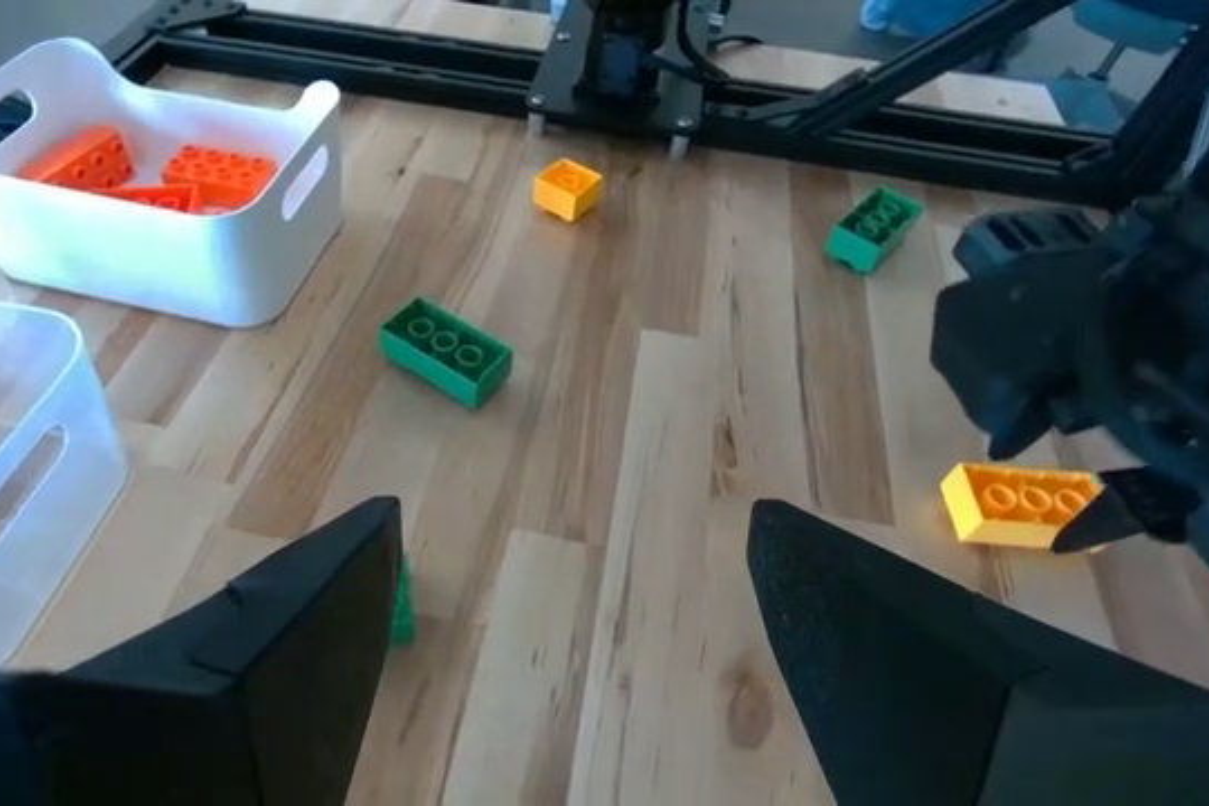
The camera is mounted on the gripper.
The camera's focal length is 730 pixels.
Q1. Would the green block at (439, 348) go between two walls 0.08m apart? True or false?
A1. true

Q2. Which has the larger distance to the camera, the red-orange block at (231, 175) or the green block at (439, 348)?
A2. red-orange block

